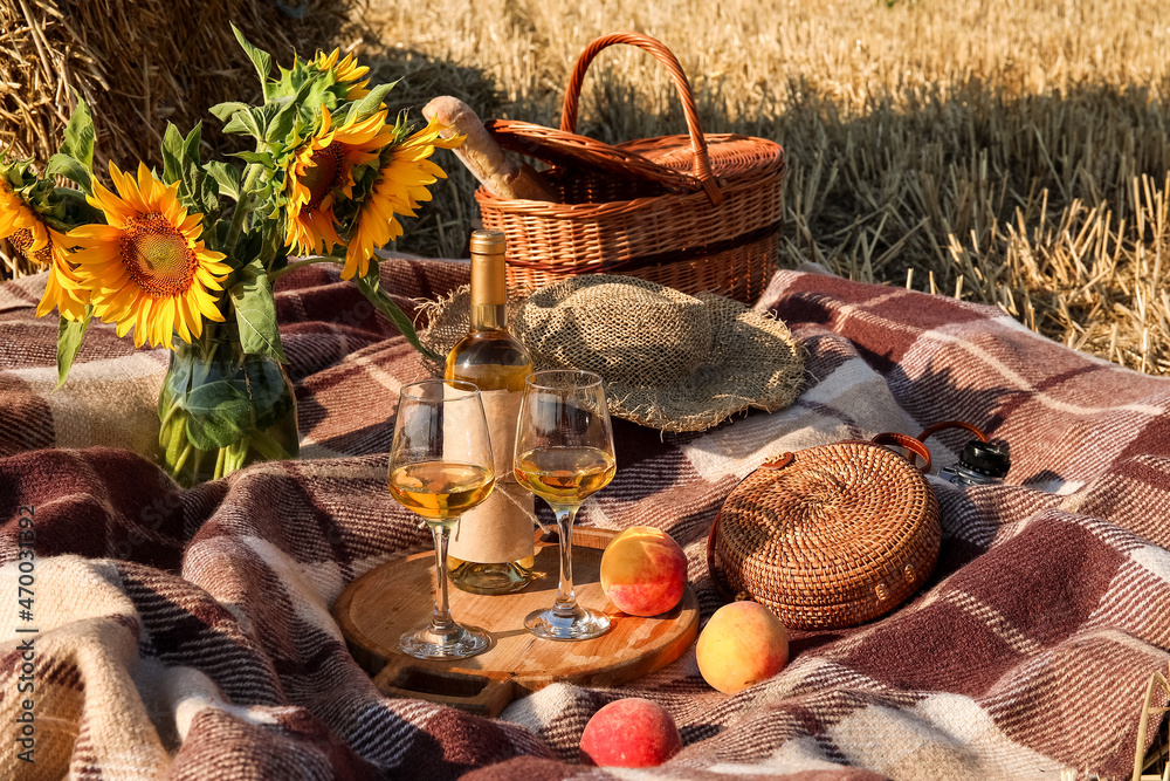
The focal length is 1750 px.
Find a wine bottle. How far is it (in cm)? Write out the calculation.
Position in the image: (500, 385)
Edge pixels: (489, 231), (496, 593)
Size in the image = √((496 - 489)² + (593 - 231)²) = 362 px
Actual size ≈ 30.0 cm
Distance = focal length · actual size / size in the image = 1750 · 30.0 / 362 = 145.0 cm
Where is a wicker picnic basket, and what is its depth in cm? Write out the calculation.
Position in the image: (641, 199)
Edge pixels: (480, 187), (779, 213)
Size in the image = √((779 - 480)² + (213 - 187)²) = 300 px
Actual size ≈ 34.9 cm
Distance = focal length · actual size / size in the image = 1750 · 34.9 / 300 = 203.6 cm
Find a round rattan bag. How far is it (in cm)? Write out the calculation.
Position in the image: (828, 532)
Edge pixels: (711, 567), (936, 501)
Size in the image = √((936 - 711)² + (567 - 501)²) = 234 px
Actual size ≈ 20.1 cm
Distance = focal length · actual size / size in the image = 1750 · 20.1 / 234 = 150.3 cm
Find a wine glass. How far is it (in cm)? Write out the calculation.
Position in the image: (440, 492)
Edge pixels: (440, 379), (442, 658)
Size in the image = √((442 - 440)² + (658 - 379)²) = 279 px
Actual size ≈ 21.1 cm
Distance = focal length · actual size / size in the image = 1750 · 21.1 / 279 = 132.3 cm
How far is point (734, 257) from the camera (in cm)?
211.9
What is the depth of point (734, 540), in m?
1.52
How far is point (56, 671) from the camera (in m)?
1.21
